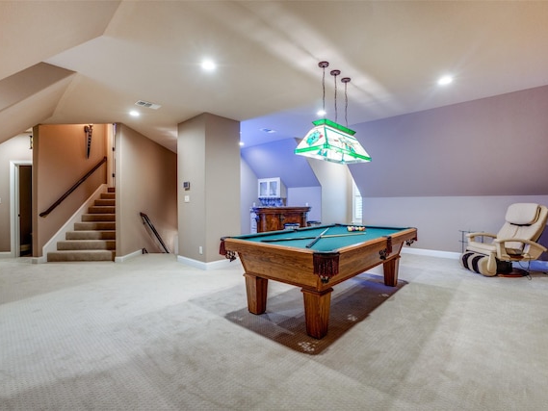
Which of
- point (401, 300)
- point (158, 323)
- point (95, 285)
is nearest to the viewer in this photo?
point (158, 323)

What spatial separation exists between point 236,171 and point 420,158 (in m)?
3.63

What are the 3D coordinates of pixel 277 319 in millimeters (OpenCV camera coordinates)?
(41, 1135, 2705)

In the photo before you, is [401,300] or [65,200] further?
[65,200]

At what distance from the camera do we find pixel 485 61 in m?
2.92

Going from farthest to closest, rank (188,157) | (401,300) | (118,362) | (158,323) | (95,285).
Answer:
(188,157)
(95,285)
(401,300)
(158,323)
(118,362)

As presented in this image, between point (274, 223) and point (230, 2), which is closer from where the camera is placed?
point (230, 2)

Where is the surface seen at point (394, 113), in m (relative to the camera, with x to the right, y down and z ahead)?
(2.14, -1.64, 4.75)

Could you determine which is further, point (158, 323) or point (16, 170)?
point (16, 170)

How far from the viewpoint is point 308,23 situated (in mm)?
2325

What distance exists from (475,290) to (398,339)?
1994 millimetres

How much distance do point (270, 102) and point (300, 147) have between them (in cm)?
144

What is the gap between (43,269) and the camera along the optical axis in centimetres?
481

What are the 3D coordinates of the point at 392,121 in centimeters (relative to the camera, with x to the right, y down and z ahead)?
(223, -157, 503)

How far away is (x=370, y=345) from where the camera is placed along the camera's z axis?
7.20ft

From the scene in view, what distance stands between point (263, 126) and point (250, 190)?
321cm

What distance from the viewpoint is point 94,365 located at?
197 centimetres

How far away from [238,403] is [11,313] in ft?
9.58

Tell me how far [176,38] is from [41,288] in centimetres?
373

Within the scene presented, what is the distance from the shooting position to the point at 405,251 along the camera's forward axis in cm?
607

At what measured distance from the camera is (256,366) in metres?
1.93

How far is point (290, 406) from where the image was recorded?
60.5 inches

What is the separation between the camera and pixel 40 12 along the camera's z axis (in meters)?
1.94
